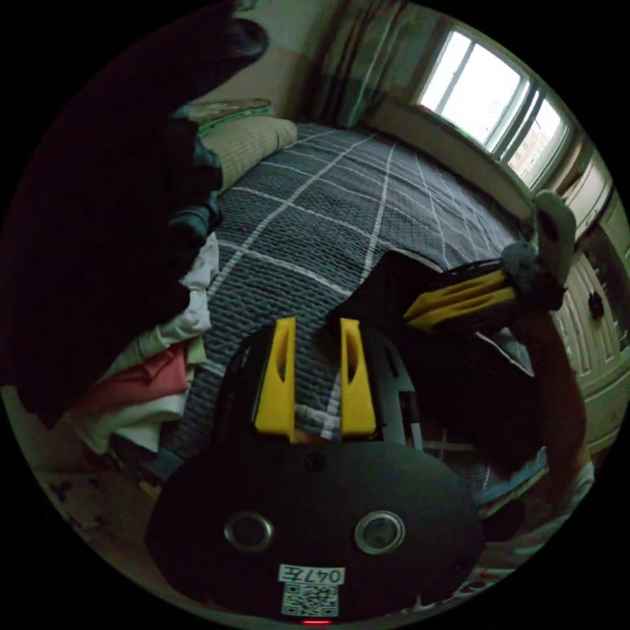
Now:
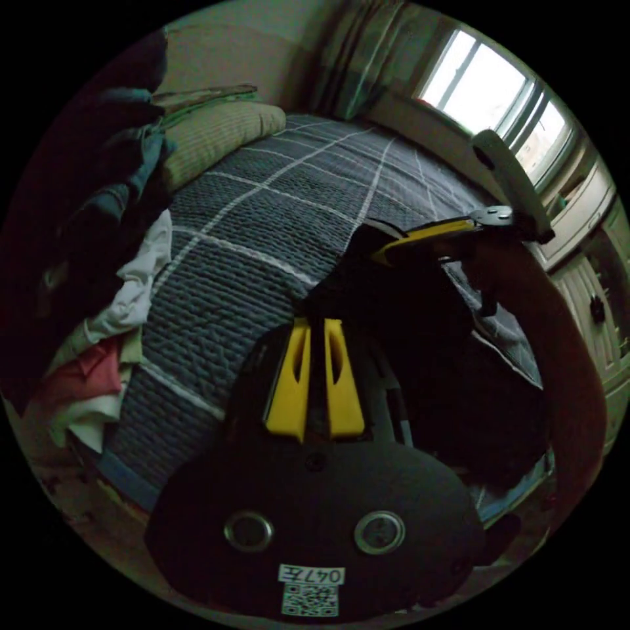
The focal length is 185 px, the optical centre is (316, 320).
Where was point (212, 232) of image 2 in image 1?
[253, 247]
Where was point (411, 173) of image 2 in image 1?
[414, 182]
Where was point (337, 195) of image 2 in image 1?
[353, 211]
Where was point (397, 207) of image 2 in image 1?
[405, 220]
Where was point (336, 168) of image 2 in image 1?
[349, 184]
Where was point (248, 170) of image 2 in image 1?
[272, 187]
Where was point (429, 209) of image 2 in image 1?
[432, 218]
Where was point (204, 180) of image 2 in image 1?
[233, 196]
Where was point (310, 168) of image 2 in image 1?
[326, 184]
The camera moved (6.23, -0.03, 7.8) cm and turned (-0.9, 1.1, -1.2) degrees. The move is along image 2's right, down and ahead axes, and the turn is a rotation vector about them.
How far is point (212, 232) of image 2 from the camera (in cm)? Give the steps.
Match in image 1: (253, 247)
Lens distortion: too large to triangulate
Depth ≈ 32.8 cm
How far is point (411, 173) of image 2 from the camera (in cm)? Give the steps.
Match in image 1: (414, 182)
Lens distortion: too large to triangulate
Depth ≈ 85.3 cm
